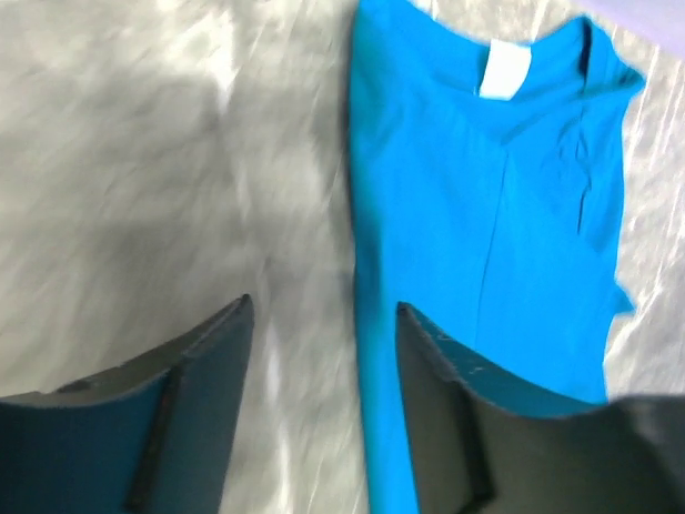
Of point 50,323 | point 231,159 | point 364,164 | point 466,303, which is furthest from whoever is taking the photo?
point 466,303

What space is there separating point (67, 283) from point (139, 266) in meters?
0.020

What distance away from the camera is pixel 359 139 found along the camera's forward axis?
0.558 feet

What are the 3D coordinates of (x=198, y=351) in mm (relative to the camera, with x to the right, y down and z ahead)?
(-32, 21, 97)

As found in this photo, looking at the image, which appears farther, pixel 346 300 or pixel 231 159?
pixel 346 300

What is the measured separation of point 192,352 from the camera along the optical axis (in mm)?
95

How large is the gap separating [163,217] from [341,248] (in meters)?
0.072

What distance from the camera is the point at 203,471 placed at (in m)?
0.100

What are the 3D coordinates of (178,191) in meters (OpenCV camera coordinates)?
(-0.053, -0.021, 0.141)

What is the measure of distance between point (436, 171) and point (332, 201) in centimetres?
5.2

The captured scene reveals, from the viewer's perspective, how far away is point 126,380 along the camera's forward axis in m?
0.078

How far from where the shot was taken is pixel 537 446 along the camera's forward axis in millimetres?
48

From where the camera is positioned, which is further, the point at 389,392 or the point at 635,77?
the point at 635,77

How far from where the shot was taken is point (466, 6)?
0.202m

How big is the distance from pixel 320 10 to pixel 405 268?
0.108 m

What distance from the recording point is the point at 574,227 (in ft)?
0.885

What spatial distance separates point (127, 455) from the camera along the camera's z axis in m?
0.064

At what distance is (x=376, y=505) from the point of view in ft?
0.683

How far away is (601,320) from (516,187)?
5.72 inches

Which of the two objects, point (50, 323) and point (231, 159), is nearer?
point (50, 323)

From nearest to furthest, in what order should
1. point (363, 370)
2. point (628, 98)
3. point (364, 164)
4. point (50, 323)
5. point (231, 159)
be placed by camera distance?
1. point (50, 323)
2. point (231, 159)
3. point (364, 164)
4. point (363, 370)
5. point (628, 98)

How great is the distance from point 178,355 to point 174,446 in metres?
0.019

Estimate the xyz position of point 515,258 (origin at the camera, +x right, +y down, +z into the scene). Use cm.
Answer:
(9.5, 0.1, 23.9)
